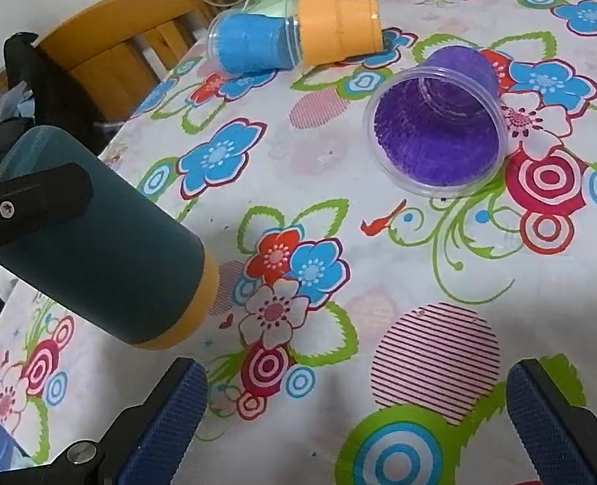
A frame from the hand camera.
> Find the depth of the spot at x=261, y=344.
about 8.7in
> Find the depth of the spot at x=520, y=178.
about 8.5in
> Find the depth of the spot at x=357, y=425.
about 6.9in
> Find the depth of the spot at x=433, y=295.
about 7.8in
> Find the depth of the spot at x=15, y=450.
about 9.9in
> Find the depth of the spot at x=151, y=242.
about 6.5in
